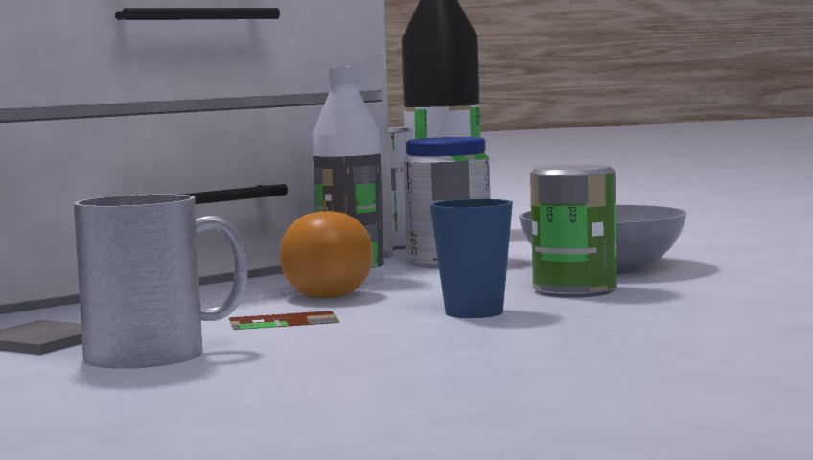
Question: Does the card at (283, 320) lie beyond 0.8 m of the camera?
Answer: Yes

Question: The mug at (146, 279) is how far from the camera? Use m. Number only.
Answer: 0.98

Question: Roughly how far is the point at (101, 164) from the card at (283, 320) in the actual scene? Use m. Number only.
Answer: 0.25

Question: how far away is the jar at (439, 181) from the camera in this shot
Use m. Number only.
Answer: 1.39

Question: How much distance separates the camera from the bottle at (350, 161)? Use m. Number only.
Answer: 1.30

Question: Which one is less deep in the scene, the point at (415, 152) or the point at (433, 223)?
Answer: point at (433, 223)

